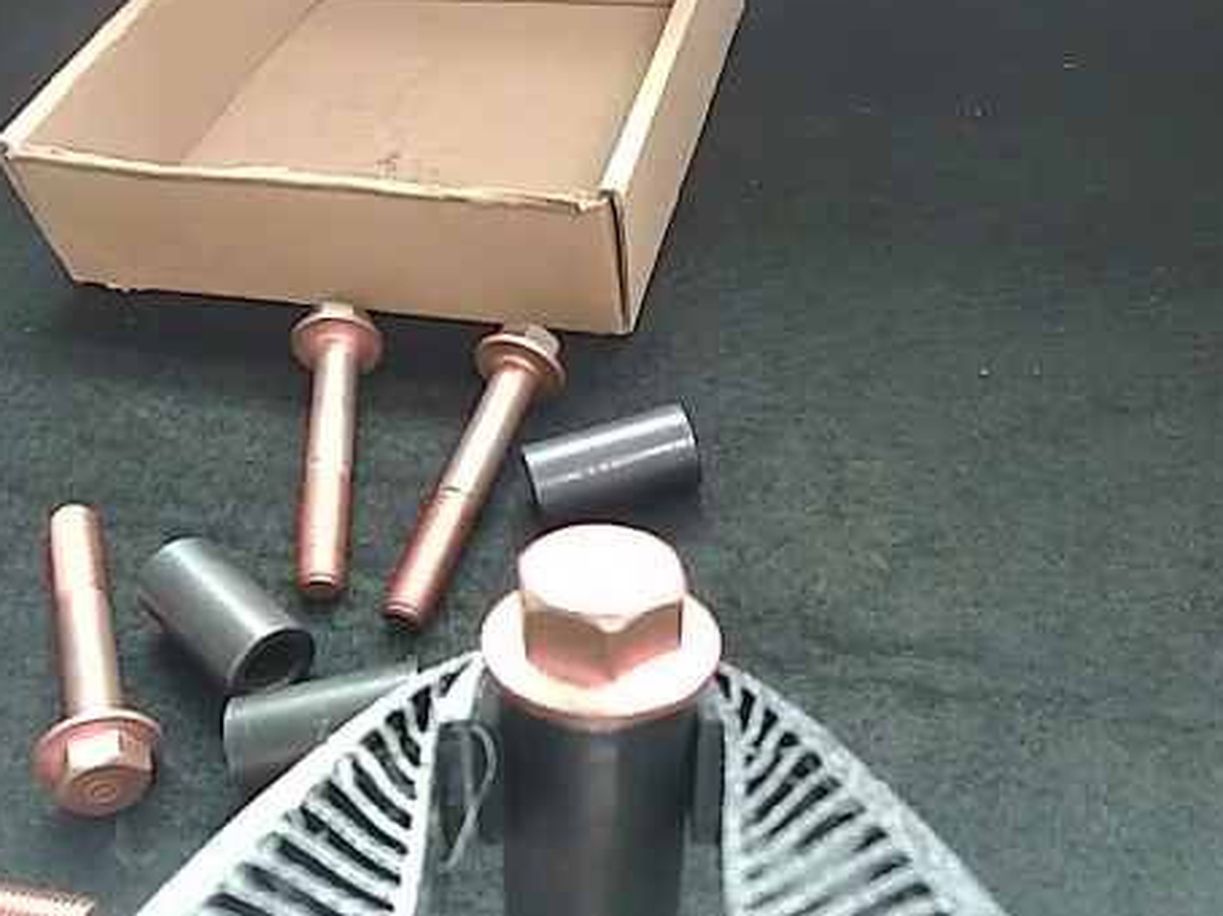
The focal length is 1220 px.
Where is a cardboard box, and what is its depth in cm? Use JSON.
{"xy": [340, 224], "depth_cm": 28.5}
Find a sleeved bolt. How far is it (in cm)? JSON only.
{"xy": [593, 812], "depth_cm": 11.7}
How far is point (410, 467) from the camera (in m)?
0.282
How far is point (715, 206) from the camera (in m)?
0.340
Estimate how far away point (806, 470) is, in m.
0.272
